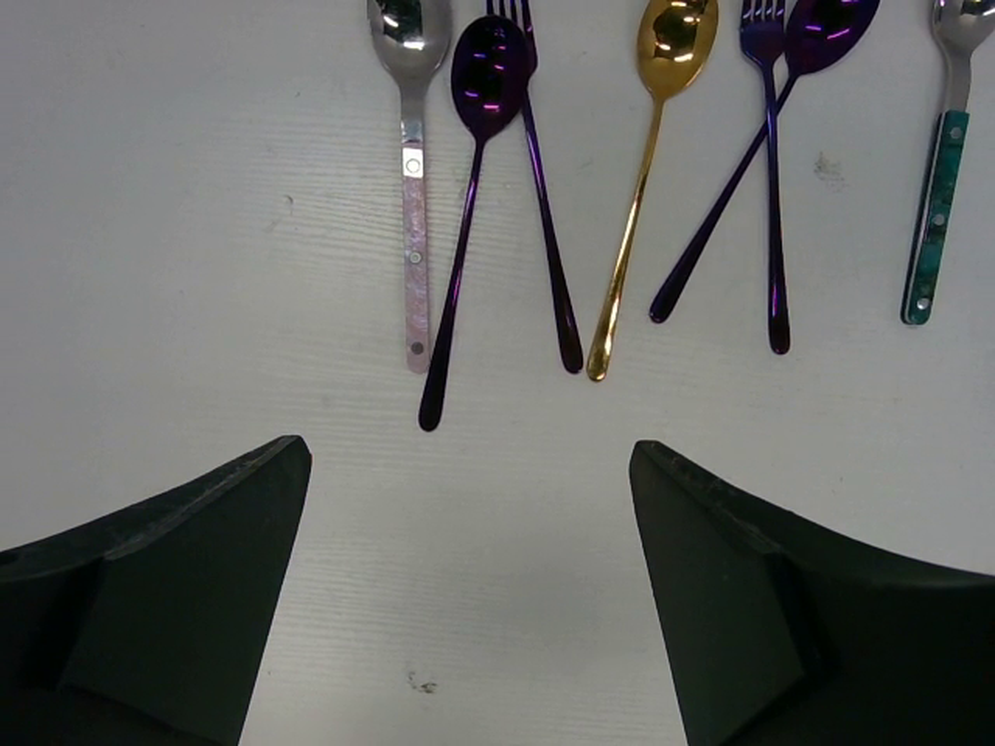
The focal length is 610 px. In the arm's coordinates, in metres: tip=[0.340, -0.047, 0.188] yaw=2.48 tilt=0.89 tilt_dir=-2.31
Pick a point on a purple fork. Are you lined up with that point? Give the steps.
Purple fork: pixel (571, 353)
Spot straight below the gripper: (452, 415)
Offset right in the image ≈ 0.062 m
Offset up in the image ≈ 0.033 m
Image right, in the arm's axes = (cos(yaw), sin(yaw)) = (cos(2.48), sin(2.48)) = (-0.789, 0.614)
Image up, in the arm's axes = (-sin(yaw), cos(yaw)) = (-0.614, -0.789)
Move = offset right · image right + offset up · image up = 0.062 · (-0.789, 0.614) + 0.033 · (-0.614, -0.789) = (-0.069, 0.012) m
Target = tip + move = (0.340, -0.047) + (-0.069, 0.012) = (0.271, -0.035) m
Distance to move = √((-0.069)² + 0.012²) = 0.070 m
Lined up (within 0.02 m)? 0.070 ≥ 0.02, so no
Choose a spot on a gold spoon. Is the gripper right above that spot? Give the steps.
Gold spoon: pixel (678, 30)
Spot straight below the gripper: (452, 415)
Offset right in the image ≈ 0.110 m
Offset up in the image ≈ 0.192 m
Image right, in the arm's axes = (cos(yaw), sin(yaw)) = (cos(2.48), sin(2.48)) = (-0.789, 0.614)
Image up, in the arm's axes = (-sin(yaw), cos(yaw)) = (-0.614, -0.789)
Move = offset right · image right + offset up · image up = 0.110 · (-0.789, 0.614) + 0.192 · (-0.614, -0.789) = (-0.205, -0.084) m
Target = tip + move = (0.340, -0.047) + (-0.205, -0.084) = (0.135, -0.131) m
Distance to move = √((-0.205)² + (-0.084)²) = 0.222 m
Lined up (within 0.02 m)? 0.222 ≥ 0.02, so no
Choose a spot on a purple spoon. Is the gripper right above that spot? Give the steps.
Purple spoon: pixel (492, 62)
Spot straight below the gripper: (452, 415)
Offset right in the image ≈ 0.017 m
Offset up in the image ≈ 0.172 m
Image right, in the arm's axes = (cos(yaw), sin(yaw)) = (cos(2.48), sin(2.48)) = (-0.789, 0.614)
Image up, in the arm's axes = (-sin(yaw), cos(yaw)) = (-0.614, -0.789)
Move = offset right · image right + offset up · image up = 0.017 · (-0.789, 0.614) + 0.172 · (-0.614, -0.789) = (-0.119, -0.125) m
Target = tip + move = (0.340, -0.047) + (-0.119, -0.125) = (0.221, -0.172) m
Distance to move = √((-0.119)² + (-0.125)²) = 0.173 m
Lined up (within 0.02 m)? 0.173 ≥ 0.02, so no
